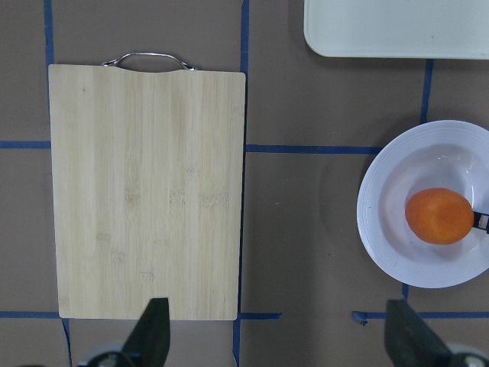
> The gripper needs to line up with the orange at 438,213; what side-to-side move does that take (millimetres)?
right 224 millimetres
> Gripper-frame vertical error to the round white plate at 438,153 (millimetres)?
up 66 millimetres
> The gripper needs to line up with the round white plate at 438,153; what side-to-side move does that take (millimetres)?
right 239 millimetres
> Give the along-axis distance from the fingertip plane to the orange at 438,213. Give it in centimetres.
roughly 27.4 centimetres
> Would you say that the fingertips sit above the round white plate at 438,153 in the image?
no
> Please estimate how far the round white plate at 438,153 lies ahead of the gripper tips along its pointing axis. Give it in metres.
roughly 0.308 metres
